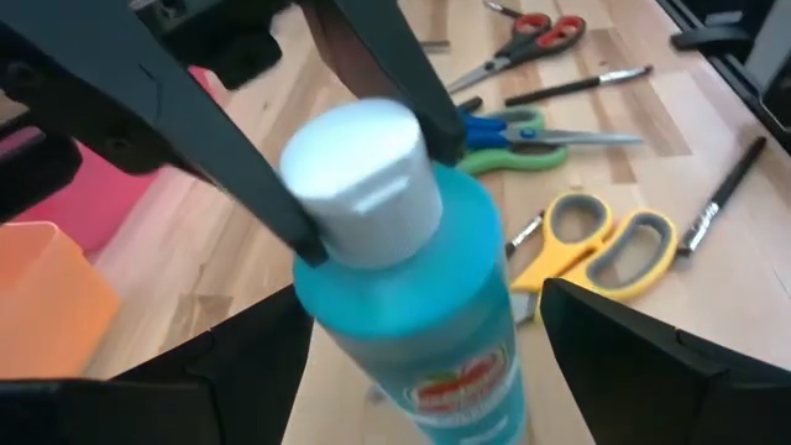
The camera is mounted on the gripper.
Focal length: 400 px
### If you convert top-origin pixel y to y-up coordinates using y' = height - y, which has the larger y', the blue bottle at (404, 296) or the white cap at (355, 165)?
The white cap.

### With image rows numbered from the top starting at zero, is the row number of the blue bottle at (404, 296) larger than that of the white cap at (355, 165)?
Yes.

